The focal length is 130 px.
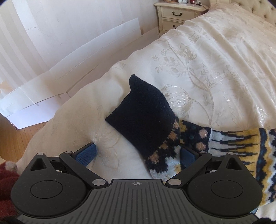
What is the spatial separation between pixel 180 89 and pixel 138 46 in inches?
48.28

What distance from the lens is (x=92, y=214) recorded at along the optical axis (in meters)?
0.04

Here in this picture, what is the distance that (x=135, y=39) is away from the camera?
1.11m

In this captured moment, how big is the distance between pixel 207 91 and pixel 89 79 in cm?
94.6

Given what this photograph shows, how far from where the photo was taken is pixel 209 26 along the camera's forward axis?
30.4 cm

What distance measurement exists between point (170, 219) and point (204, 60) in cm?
23.8

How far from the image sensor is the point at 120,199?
0.05 meters

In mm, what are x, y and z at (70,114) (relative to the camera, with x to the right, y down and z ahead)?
(-85, -1, 151)

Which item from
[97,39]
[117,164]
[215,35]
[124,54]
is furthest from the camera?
[124,54]

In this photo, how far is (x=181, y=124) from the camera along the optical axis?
152 millimetres

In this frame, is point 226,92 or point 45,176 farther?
point 226,92

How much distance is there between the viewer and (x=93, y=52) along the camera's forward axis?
847 millimetres

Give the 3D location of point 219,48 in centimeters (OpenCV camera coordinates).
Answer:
(20.3, -16.0, 23.3)

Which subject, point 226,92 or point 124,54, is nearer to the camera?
point 226,92

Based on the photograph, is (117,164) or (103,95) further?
(103,95)

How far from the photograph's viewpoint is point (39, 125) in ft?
3.54

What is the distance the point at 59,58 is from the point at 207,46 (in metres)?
0.81

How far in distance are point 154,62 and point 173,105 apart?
7.7cm

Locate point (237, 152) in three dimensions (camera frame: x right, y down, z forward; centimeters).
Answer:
(12.6, 4.6, 11.8)

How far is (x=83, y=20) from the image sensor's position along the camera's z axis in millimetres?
636

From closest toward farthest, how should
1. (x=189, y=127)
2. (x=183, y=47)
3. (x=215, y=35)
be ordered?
(x=189, y=127), (x=183, y=47), (x=215, y=35)

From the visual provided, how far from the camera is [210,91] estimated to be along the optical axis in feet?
0.54

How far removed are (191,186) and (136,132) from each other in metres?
0.09
